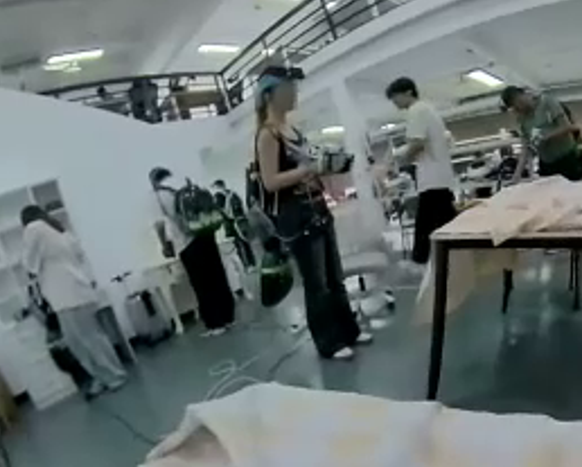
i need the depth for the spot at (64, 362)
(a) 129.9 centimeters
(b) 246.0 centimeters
b
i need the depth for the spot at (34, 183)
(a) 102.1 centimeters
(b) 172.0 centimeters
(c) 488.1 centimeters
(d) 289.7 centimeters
d
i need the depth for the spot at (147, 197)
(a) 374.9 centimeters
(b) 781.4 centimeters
a
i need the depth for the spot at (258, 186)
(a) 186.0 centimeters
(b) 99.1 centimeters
a
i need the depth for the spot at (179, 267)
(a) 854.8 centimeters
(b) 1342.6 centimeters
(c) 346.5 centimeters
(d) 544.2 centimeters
c
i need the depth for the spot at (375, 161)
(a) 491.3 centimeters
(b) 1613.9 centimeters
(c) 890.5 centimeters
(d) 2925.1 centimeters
a
